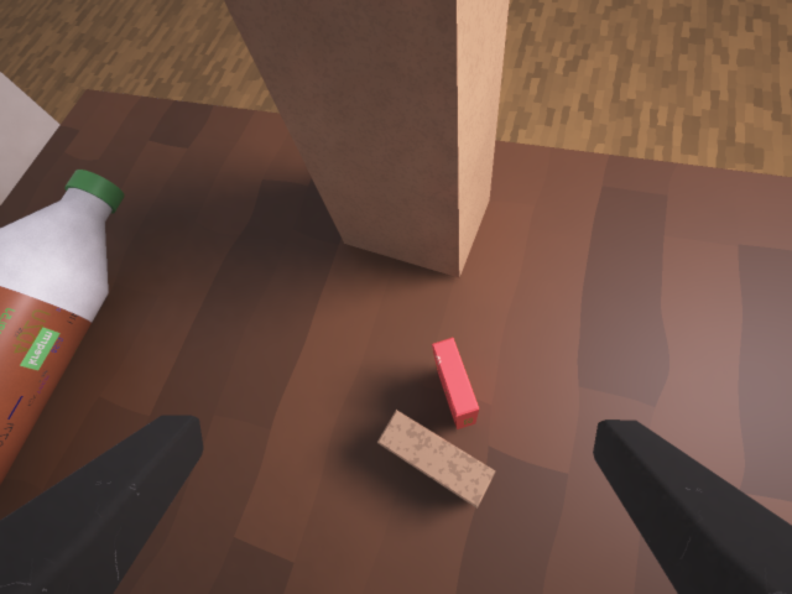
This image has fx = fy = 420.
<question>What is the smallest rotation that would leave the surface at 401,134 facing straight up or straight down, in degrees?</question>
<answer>90</answer>
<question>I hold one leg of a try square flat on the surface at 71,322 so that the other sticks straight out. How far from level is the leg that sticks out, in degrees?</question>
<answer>6</answer>
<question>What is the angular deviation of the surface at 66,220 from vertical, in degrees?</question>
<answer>43</answer>
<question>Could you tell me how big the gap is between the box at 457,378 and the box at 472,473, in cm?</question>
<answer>1.0</answer>
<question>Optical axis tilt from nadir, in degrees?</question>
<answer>25</answer>
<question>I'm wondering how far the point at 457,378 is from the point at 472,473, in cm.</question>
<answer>4.1</answer>
